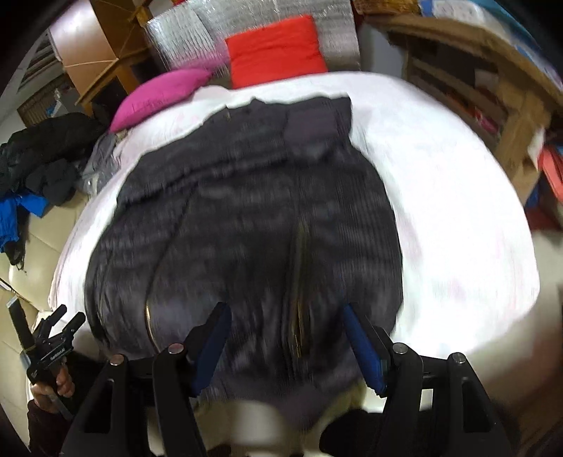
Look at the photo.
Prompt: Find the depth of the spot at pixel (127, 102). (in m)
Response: Close to 0.538 m.

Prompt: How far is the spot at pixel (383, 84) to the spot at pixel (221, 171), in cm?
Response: My estimate is 54.4 cm.

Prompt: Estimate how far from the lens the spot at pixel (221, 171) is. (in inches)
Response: Roughly 11.5 in from the viewpoint.

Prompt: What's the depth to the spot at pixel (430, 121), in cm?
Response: Approximately 30.7 cm.

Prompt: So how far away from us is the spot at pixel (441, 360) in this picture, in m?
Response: Somewhere near 0.063 m.

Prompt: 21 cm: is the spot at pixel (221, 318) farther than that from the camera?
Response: No.

